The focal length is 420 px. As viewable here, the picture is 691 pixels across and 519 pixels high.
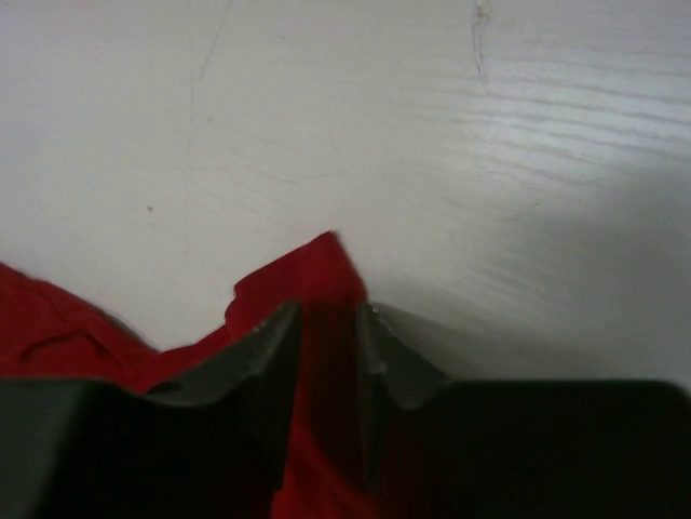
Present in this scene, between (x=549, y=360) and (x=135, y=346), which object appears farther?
(x=135, y=346)

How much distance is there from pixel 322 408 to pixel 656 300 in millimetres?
109

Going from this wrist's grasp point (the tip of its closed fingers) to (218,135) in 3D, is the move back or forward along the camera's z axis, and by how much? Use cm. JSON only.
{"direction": "forward", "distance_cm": 3.0}

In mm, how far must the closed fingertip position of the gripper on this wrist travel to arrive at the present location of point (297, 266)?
23

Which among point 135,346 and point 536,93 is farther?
point 135,346

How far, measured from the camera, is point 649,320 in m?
0.104

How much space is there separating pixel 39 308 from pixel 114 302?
87 mm

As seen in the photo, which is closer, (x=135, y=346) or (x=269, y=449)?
(x=269, y=449)

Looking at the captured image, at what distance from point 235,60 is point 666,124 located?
147mm

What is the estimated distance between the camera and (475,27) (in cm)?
11.7

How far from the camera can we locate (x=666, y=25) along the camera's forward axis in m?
0.095

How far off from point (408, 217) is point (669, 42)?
0.249 ft

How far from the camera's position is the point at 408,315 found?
140 mm

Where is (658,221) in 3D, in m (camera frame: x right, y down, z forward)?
(0.075, -0.011, 0.100)

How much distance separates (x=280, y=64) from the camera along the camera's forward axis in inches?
6.15

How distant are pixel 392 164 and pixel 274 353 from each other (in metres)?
0.073

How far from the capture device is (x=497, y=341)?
125 millimetres

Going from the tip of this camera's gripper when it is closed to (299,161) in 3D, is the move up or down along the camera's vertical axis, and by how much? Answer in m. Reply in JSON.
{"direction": "up", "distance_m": 0.055}

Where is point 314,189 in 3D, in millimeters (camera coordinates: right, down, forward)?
(-11, -28, 155)

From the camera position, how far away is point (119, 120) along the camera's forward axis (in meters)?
0.219

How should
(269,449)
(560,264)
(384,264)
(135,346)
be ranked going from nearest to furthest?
(269,449)
(560,264)
(384,264)
(135,346)

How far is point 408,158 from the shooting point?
0.437ft

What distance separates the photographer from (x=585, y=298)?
111mm

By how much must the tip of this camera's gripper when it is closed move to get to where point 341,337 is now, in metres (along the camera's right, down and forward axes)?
(0.005, 0.009, 0.003)

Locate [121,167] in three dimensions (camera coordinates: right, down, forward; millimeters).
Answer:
(-119, -53, 223)

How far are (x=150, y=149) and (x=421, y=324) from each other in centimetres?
15.9

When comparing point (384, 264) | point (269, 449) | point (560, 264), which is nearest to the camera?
point (269, 449)
